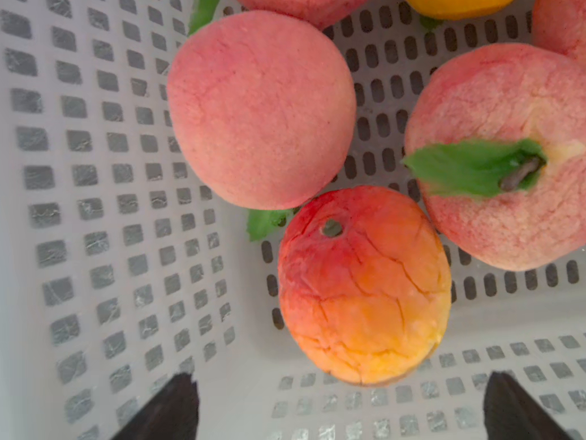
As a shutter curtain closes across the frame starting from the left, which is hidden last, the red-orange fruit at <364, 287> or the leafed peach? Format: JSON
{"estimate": "the leafed peach"}
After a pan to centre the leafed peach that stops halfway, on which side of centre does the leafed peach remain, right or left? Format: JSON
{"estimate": "right"}
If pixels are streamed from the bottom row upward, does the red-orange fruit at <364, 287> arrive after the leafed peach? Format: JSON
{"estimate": "no"}
